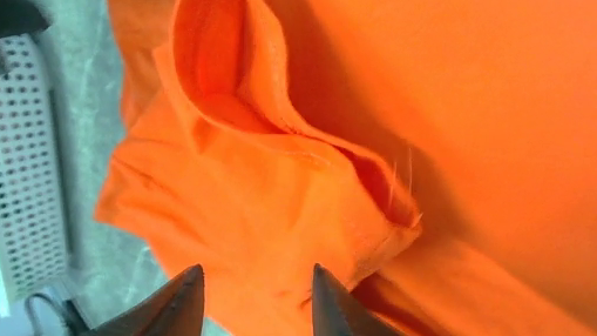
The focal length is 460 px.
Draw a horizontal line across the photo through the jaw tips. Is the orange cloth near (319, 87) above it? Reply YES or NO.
YES
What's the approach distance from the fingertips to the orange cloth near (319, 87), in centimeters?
7.7
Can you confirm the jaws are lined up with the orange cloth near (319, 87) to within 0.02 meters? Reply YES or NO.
NO
